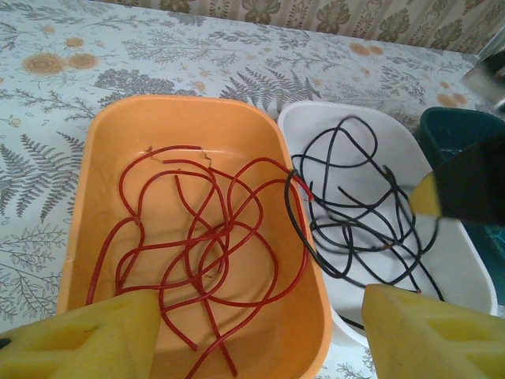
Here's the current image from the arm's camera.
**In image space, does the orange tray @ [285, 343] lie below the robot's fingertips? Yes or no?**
Yes.

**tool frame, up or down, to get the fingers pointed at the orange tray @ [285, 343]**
down

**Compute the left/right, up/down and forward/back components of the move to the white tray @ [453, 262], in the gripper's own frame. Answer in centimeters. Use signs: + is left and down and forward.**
-18.0, 11.1, 15.5

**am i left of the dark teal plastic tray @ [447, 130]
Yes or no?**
Yes.

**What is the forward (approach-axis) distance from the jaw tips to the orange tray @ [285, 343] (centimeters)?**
9.1

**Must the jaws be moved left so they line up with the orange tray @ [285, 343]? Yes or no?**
No.

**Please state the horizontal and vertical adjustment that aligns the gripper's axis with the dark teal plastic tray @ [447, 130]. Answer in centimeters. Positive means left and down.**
-26.2, 3.8

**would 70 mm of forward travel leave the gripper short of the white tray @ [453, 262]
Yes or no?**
Yes.

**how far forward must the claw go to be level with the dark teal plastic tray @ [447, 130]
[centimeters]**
34.5

